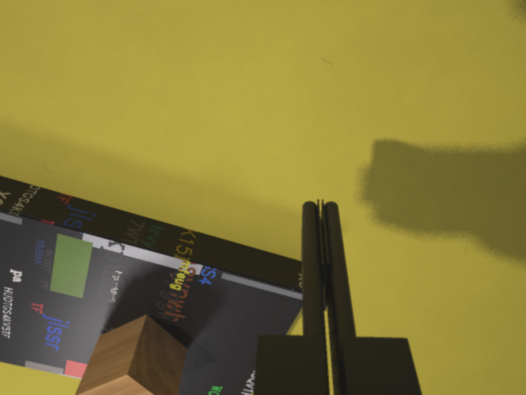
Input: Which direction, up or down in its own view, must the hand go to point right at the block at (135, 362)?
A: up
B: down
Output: B
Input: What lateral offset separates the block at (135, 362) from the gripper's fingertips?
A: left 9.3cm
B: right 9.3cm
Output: A
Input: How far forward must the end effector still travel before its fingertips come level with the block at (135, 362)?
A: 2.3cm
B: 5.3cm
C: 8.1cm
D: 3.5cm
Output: A
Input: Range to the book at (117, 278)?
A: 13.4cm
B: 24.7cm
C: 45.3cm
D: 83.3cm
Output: B
